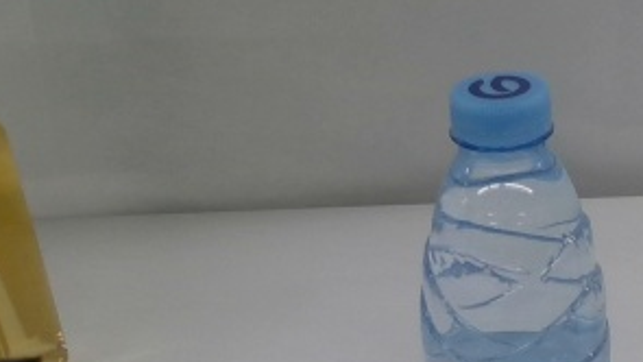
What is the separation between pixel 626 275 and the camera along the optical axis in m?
0.497

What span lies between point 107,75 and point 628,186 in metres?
0.322

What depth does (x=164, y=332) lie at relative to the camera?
19.94 inches

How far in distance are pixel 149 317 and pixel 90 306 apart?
0.039 metres

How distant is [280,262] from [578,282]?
0.273m

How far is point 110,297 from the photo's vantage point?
545 mm

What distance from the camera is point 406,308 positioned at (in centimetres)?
49.9

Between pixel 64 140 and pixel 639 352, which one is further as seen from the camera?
pixel 64 140

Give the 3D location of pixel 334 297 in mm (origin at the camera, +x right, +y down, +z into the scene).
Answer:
(7, 61, 517)

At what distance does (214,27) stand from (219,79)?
0.033 meters

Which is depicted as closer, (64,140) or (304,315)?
(304,315)

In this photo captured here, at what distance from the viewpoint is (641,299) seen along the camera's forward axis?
0.474 m

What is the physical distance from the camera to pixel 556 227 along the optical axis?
30.1 cm

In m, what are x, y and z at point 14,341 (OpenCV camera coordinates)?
(-0.132, 0.069, 0.443)

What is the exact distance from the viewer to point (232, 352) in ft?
1.589

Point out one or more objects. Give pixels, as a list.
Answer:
- water bottle (519,315)

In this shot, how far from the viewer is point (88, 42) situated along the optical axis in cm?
58.4

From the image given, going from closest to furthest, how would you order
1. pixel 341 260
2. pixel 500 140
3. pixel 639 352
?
pixel 500 140
pixel 639 352
pixel 341 260
